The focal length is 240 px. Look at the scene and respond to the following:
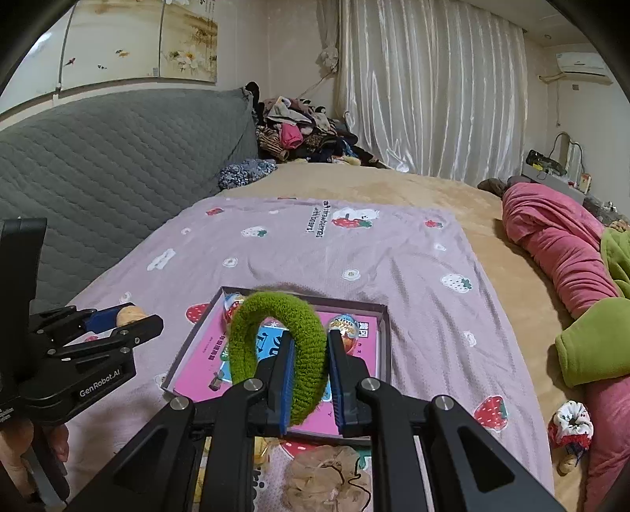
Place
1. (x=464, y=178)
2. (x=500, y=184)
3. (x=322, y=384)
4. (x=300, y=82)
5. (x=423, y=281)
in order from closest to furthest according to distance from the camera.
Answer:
(x=322, y=384) < (x=423, y=281) < (x=500, y=184) < (x=300, y=82) < (x=464, y=178)

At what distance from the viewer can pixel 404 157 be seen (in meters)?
2.06

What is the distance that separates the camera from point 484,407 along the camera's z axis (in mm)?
242

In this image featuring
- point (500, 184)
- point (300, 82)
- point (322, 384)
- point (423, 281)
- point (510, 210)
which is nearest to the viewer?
point (322, 384)

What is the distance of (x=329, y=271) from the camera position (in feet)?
1.64

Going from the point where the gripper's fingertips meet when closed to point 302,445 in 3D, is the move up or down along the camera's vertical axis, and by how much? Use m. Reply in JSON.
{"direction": "down", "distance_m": 0.171}

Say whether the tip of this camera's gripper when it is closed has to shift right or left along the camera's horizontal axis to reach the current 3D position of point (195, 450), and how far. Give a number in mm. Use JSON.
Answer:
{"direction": "left", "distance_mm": 37}

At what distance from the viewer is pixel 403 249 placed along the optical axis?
0.56m

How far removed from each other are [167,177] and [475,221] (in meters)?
1.23

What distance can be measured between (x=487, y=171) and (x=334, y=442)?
2946mm

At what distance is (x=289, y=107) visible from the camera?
161.7cm

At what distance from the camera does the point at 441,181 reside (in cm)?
121.4

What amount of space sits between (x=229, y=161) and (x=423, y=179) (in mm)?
1117

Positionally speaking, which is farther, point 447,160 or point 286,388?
point 447,160

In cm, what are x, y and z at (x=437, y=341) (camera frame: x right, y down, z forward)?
(20.6, 10.9, 35.2)

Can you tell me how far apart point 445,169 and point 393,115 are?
0.78 meters

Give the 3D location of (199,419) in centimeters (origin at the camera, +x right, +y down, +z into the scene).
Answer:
(-3.5, 4.5, 6.0)

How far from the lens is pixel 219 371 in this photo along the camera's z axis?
326mm

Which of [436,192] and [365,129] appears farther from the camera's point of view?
[365,129]

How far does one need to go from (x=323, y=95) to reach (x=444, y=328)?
99.72 inches

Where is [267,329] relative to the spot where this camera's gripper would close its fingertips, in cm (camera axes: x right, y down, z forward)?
(-7.7, 5.4, 26.4)

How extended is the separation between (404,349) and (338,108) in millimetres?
2466

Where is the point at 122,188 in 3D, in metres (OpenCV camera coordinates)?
(-0.647, -0.296, 0.591)

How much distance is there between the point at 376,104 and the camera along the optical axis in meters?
1.83

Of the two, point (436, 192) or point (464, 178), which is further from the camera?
point (464, 178)

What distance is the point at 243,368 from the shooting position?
14.1cm

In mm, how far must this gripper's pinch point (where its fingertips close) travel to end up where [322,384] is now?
31
